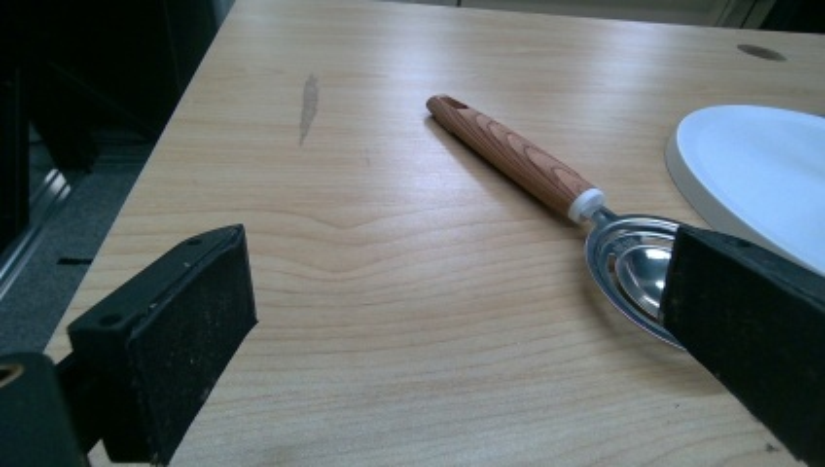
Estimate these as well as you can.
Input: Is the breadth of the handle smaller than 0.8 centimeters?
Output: no
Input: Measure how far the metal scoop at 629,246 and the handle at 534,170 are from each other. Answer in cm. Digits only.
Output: 5.4
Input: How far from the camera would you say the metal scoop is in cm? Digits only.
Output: 17.3
